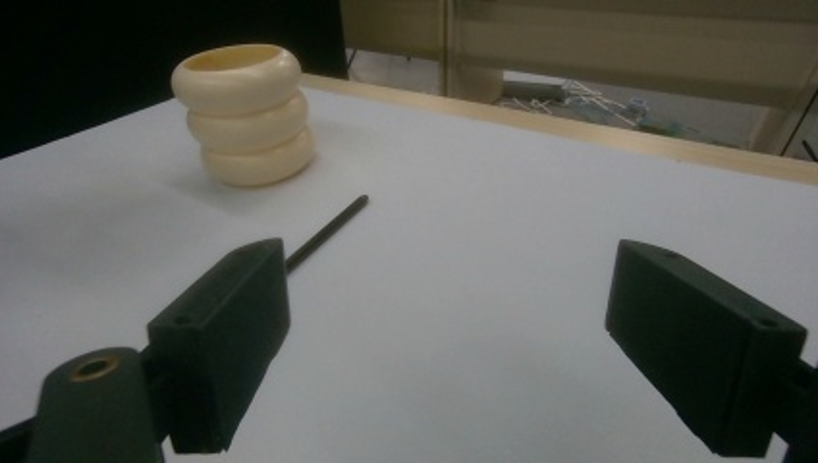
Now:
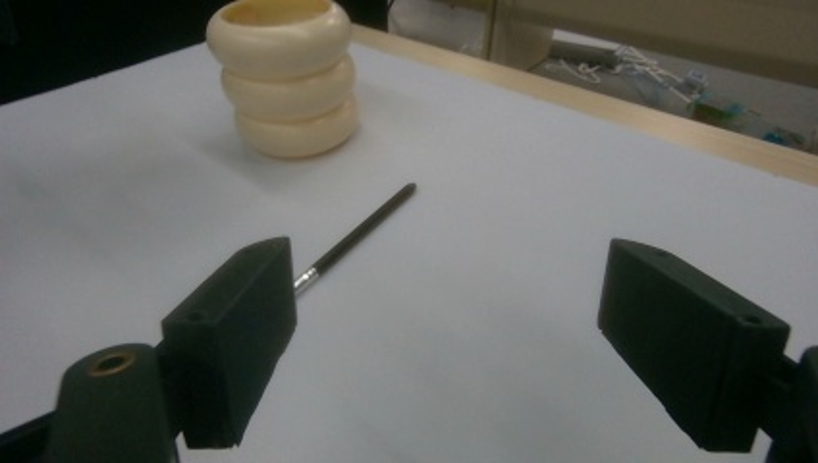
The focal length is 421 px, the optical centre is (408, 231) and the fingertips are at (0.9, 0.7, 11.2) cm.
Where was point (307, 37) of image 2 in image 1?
[261, 77]
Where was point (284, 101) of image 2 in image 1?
[244, 133]
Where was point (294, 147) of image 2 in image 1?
[256, 175]
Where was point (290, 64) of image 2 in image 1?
[247, 100]
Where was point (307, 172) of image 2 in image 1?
[270, 197]
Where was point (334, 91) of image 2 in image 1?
[290, 123]
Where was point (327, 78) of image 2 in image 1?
[281, 111]
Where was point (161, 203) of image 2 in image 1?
[134, 234]
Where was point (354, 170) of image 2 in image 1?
[313, 191]
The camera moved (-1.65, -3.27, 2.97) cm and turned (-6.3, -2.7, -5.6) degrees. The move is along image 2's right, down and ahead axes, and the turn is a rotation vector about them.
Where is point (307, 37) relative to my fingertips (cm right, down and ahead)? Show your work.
Same point in image 1: (261, 77)
Lens distortion: small
Without the rotation = (261, 77) rotated by (6.3, 2.7, 5.6) degrees = (295, 11)
Disparity in y = 11 - 37 = -26 px
Pixels from centre = 11 - 231 = -220 px
Depth = (focal length * move down - pixels from centre * move ahead) / disparity = (421 * (-3.27) - (-220) * 2.97) / (-26) = (-1376.67 - (-653.4)) / (-26) = -723.27 / (-26) = 27.8 cm
Right of the camera = (x - centre x) * depth / focal length = (307 - 408) * 27.8 / 421 = -6.7 cm
Down from the camera = (y - centre y) * depth / focal length = (37 - 231) * 27.8 / 421 = -12.8 cm
Offset = (right, down, depth) - fingertips = (-6.7, -12.8, 27.8) - (0.9, 0.7, 11.2) = (-7.6, -13.5, 16.6) cm
If I closed now, would that point be between the fingertips? no
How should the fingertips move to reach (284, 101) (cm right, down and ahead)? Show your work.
Same point in image 1: (244, 133)
Lens distortion: small
Without the rotation = (244, 133) rotated by (6.3, 2.7, 5.6) degrees = (274, 70)
Disparity in y = 70 - 101 = -31 px
Pixels from centre = 70 - 231 = -161 px
Depth = (focal length * move down - pixels from centre * move ahead) / disparity = (421 * (-3.27) - (-161) * 2.97) / (-31) = (-1376.67 - (-478.17)) / (-31) = -898.5 / (-31) = 29.0 cm
Right of the camera = (x - centre x) * depth / focal length = (284 - 408) * 29.0 / 421 = -8.5 cm
Down from the camera = (y - centre y) * depth / focal length = (101 - 231) * 29.0 / 421 = -9.0 cm
Offset = (right, down, depth) - fingertips = (-8.5, -9.0, 29.0) - (0.9, 0.7, 11.2) = (-9.4, -9.7, 17.8) cm
If I closed now, would that point be between the fingertips? no
